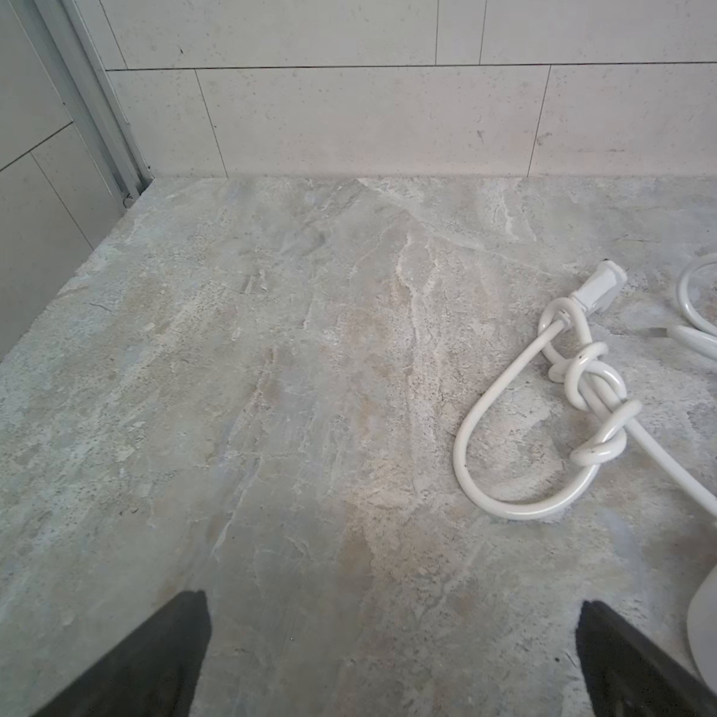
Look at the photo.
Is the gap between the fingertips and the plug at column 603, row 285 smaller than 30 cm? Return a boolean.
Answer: true
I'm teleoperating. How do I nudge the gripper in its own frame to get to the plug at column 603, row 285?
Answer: 12.2 cm to the right; 3.1 cm up; 16.4 cm forward
